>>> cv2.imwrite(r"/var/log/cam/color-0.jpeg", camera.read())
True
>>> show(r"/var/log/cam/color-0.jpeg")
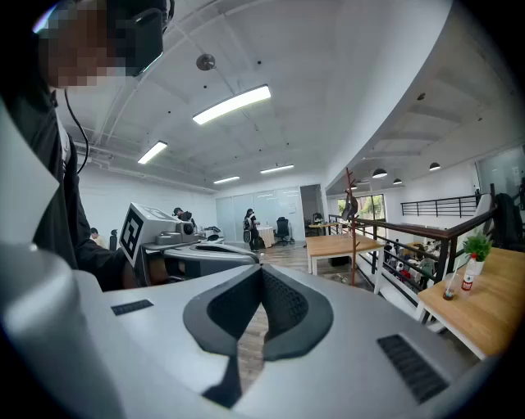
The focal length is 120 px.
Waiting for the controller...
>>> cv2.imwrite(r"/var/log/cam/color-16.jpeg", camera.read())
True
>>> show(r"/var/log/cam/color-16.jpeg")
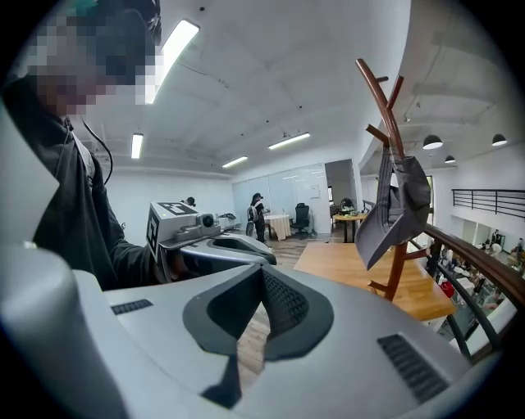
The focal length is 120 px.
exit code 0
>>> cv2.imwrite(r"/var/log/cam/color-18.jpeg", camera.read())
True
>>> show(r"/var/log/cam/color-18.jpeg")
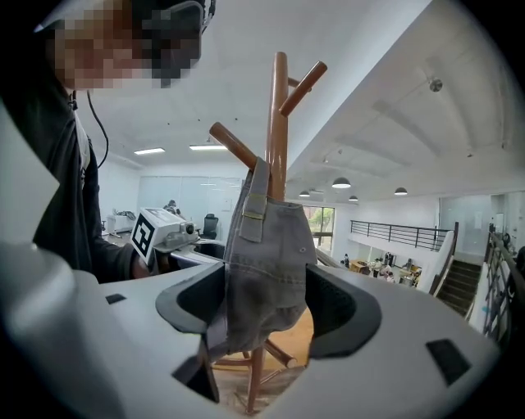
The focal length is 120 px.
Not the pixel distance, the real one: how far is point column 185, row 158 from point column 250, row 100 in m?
3.00
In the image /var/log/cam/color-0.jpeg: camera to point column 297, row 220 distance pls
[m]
4.99
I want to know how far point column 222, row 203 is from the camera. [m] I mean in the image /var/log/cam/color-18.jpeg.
3.91
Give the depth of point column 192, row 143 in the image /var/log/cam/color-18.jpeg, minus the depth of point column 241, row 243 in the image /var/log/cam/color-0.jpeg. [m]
-1.77
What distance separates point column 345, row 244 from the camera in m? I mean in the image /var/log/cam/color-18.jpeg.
6.88
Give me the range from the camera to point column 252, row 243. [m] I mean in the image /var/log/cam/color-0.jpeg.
4.06
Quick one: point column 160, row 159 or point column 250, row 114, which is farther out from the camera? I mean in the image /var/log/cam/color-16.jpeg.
point column 160, row 159
